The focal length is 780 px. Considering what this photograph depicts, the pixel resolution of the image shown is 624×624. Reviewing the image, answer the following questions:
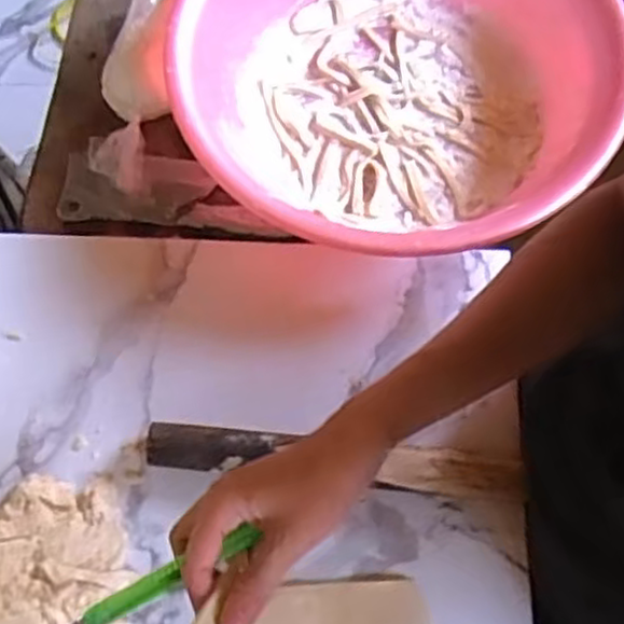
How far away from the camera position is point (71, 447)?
0.67m

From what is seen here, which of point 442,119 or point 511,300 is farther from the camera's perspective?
point 442,119

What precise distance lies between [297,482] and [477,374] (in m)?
0.12

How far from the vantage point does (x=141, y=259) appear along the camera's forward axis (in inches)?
28.57

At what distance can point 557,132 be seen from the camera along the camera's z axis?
72.3 centimetres

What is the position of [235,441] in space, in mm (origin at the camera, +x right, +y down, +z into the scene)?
(-60, 101, 632)

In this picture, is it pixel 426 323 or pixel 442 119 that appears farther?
pixel 442 119

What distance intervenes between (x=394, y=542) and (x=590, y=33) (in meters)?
0.50

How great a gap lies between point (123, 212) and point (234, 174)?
0.15 metres

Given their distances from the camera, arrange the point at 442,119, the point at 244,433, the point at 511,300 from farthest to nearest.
the point at 442,119
the point at 244,433
the point at 511,300

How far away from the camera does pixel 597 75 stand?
69.8 cm

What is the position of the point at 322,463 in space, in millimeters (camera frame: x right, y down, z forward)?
(7, 88, 463)

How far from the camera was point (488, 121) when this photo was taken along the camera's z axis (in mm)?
770

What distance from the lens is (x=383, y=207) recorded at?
74.2 centimetres

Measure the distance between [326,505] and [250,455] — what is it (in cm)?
17.9

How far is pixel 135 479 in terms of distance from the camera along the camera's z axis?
2.145ft

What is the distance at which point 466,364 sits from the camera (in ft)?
1.53

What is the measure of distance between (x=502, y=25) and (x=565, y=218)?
40.5 centimetres

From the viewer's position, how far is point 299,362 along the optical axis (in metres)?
0.69

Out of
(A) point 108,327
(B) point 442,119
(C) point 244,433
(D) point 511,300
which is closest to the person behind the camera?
(D) point 511,300

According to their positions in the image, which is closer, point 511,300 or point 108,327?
point 511,300

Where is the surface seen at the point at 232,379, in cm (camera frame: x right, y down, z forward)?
(-6.8, 5.7, 68.3)

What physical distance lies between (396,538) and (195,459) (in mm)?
171
